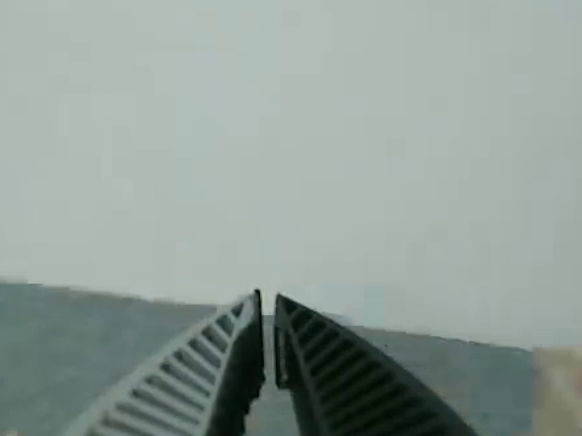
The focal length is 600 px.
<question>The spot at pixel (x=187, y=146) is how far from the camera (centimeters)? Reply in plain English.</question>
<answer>The estimated depth of the spot at pixel (x=187, y=146) from the camera is 52cm.</answer>
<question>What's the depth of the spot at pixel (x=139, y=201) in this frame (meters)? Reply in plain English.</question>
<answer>Looking through the camera, the spot at pixel (x=139, y=201) is about 0.56m away.</answer>
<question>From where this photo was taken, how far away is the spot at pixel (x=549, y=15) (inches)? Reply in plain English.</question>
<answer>Seen from the camera, the spot at pixel (x=549, y=15) lies at a depth of 16in.</answer>
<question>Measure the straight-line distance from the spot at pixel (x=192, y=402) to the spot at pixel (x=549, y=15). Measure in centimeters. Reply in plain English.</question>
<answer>The straight-line distance between the spot at pixel (x=192, y=402) and the spot at pixel (x=549, y=15) is 41cm.</answer>
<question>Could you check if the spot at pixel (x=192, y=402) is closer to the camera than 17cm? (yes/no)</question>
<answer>Yes.</answer>
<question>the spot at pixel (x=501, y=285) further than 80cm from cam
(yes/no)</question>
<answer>No.</answer>
